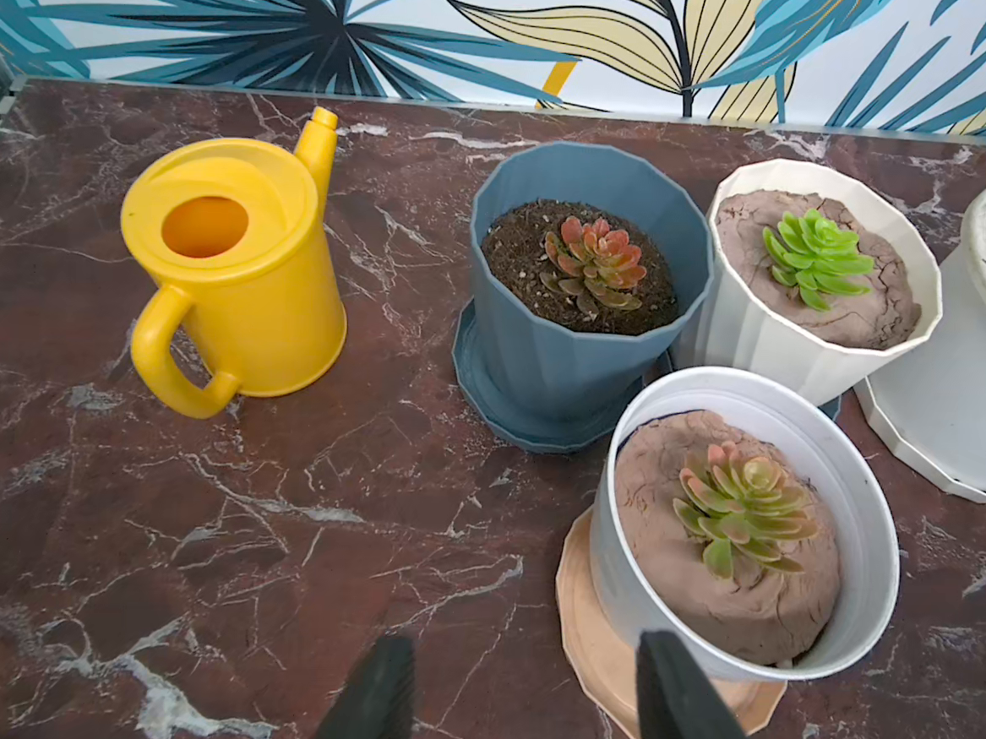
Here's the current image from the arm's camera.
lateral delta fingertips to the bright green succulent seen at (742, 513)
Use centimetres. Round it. Roughly 10 cm right for the bright green succulent seen at (742, 513).
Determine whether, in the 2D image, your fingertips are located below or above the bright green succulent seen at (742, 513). The fingertips appear below the bright green succulent seen at (742, 513) in the 2D image.
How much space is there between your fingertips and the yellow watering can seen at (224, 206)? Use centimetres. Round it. I estimate 29 cm.
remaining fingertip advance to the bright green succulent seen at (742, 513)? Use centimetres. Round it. About 13 cm, forward only.
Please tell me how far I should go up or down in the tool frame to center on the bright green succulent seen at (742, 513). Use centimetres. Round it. The gripper's vertical error to the bright green succulent seen at (742, 513), expressed in its own frame, is 9 cm down.
